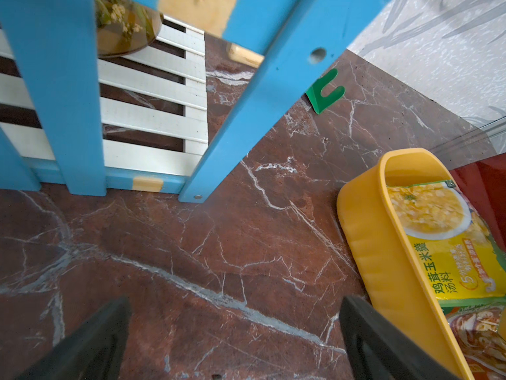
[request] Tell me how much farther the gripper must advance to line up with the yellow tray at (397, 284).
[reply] Something like 73 millimetres.
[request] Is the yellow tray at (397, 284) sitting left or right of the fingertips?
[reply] Hmm, right.
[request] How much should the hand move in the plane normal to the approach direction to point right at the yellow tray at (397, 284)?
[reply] Move the gripper 143 millimetres to the right and 75 millimetres down.
